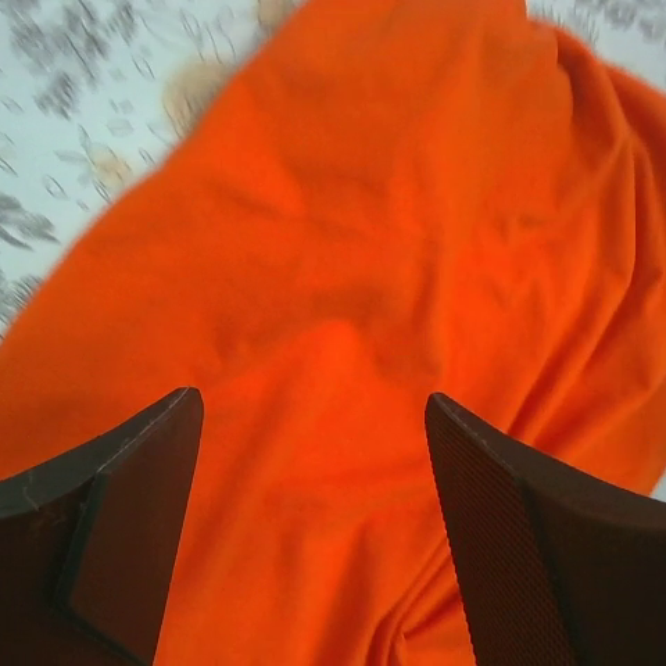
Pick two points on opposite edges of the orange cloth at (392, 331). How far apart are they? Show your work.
Actual size ≈ 34.6 cm
Edge pixels: (172, 595), (612, 69)
Size in pixels = √((612 − 172)² + (595 − 69)²) = 686 px
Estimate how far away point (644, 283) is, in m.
0.302
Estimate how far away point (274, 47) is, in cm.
23.5
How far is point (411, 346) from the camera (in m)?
0.267
